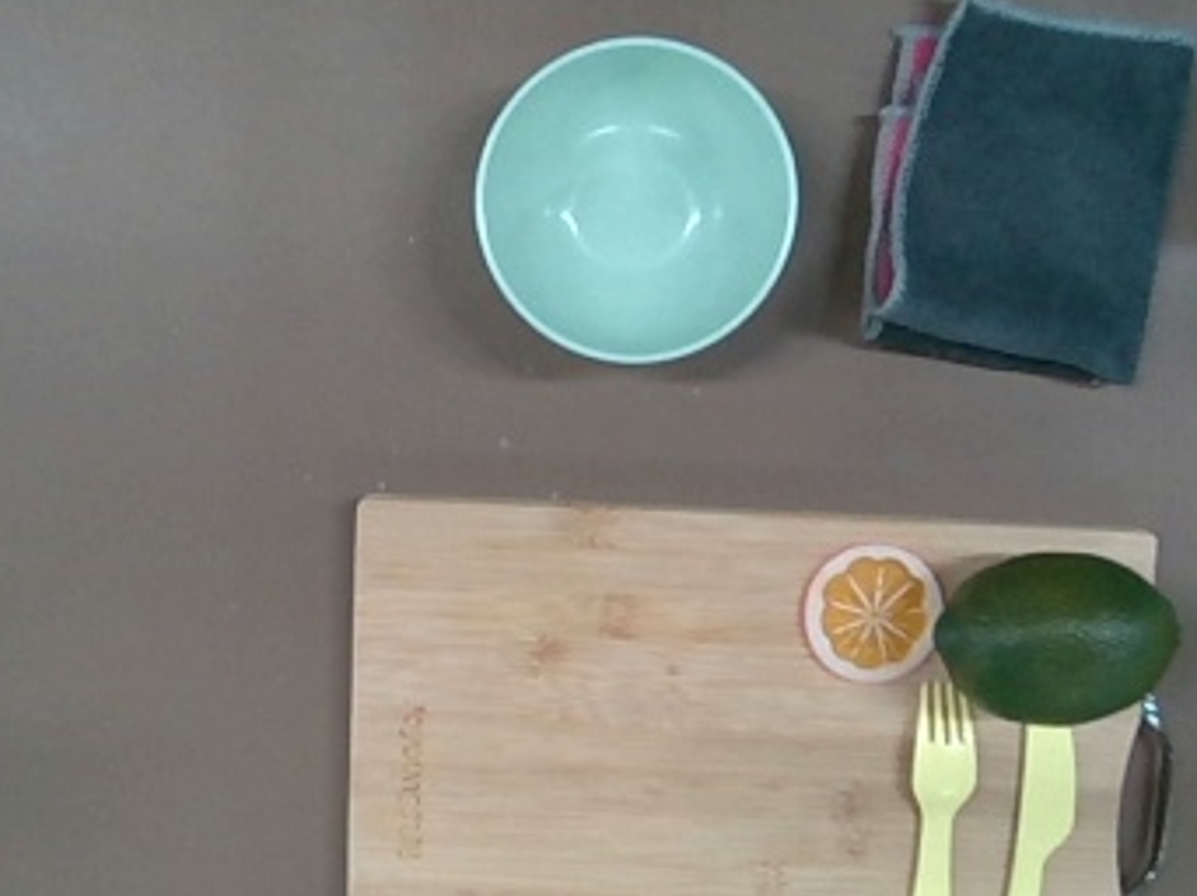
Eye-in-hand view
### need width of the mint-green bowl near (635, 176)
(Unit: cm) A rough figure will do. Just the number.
12

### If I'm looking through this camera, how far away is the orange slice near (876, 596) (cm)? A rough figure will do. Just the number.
56

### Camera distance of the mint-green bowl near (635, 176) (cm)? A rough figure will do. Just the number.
55

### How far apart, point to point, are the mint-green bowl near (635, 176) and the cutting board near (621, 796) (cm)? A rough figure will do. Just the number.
26

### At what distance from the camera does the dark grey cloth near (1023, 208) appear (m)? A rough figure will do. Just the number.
0.53

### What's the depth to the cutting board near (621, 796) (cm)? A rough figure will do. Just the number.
57

